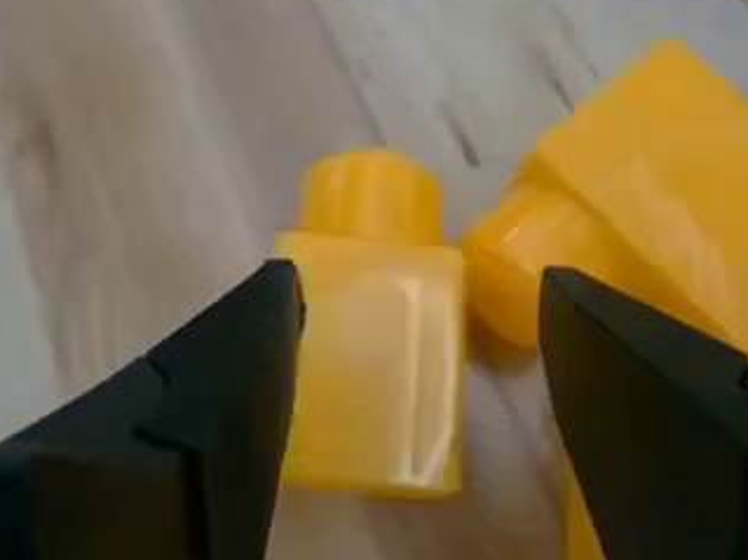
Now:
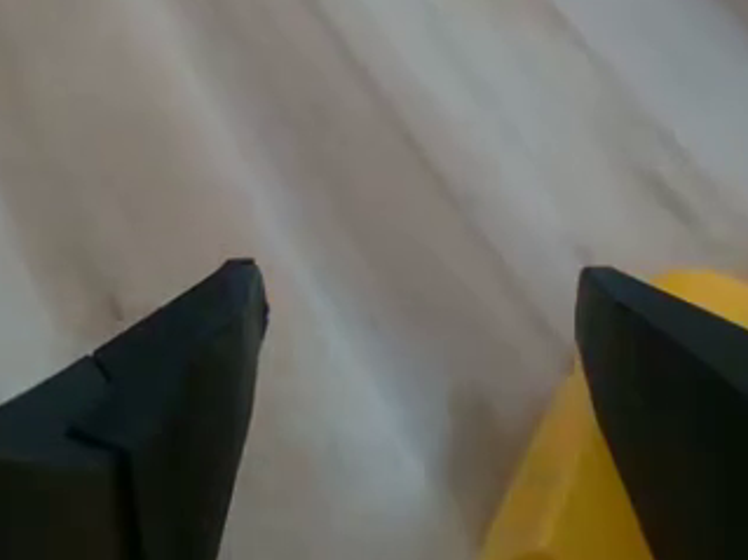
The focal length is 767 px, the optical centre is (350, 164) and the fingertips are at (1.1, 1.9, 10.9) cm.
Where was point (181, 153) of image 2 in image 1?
[121, 22]
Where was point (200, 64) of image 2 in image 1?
out of view
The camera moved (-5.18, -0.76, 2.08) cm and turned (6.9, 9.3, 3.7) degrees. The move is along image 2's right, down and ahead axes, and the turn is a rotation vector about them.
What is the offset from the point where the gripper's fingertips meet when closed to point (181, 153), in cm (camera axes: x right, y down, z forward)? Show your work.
Same point in image 1: (121, 22)
Lens distortion: small
With the camera's turn undone = (121, 22) rotated by (-6.9, -9.3, -3.7) degrees = (-25, 130)
Parallax in x = -25 - 181 = -206 px
Pixels from centre = -25 - 350 = -375 px
Depth = (focal length * move right - pixels from centre * move ahead) / parallax = (767 * (-5.18) - (-375) * 2.08) / (-206) = (-3973.06 - (-780)) / (-206) = -3193.06 / (-206) = 15.5 cm
Right of the camera = (x - centre x) * depth / focal length = (181 - 350) * 15.5 / 767 = -3.4 cm
Down from the camera = (y - centre y) * depth / focal length = (153 - 164) * 15.5 / 767 = -0.2 cm
From the fingertips = (right, down, depth) - fingertips = (-3.4, -0.2, 15.5) - (1.1, 1.9, 10.9) = (-4.5, -2.1, 4.6) cm
Would closing now pinch that exact spot? no
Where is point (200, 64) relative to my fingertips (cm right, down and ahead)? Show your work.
Same point in image 1: out of view, so can't triangulate
Depth: about 16.2 cm
Right of the camera = (x - centre x) * depth / focal length = (200 - 350) * 16.2 / 767 = -3.2 cm
Down from the camera = (y - centre y) * depth / focal length = (64 - 164) * 16.2 / 767 = -2.1 cm
From the fingertips = (right, down, depth) - fingertips = (-3.2, -2.1, 16.2) - (1.1, 1.9, 10.9) = (-4.3, -4.0, 5.3) cm
Would closing now pinch that exact spot? no
